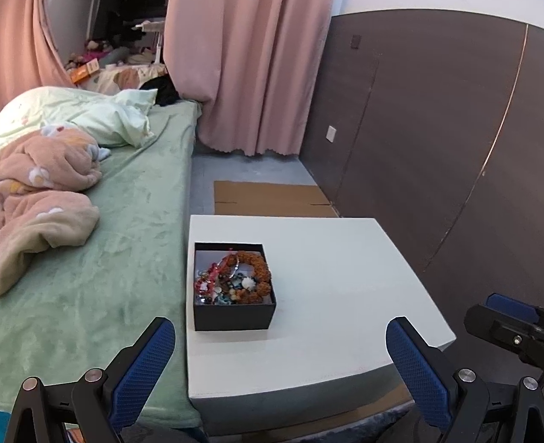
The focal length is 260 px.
### how far is the pink curtain at (251, 53) from the spot at pixel (325, 122) in real life
[meters] Number only.
0.67

### Distance of the spot at pixel (243, 84) from camera < 2 m? (yes/no)
yes

### Locate the bed and estimate the distance from the camera (meters).
(114, 254), 0.40 m

### What depth would a depth sensor at the camera report for the black box? [meters] Number only.
0.32

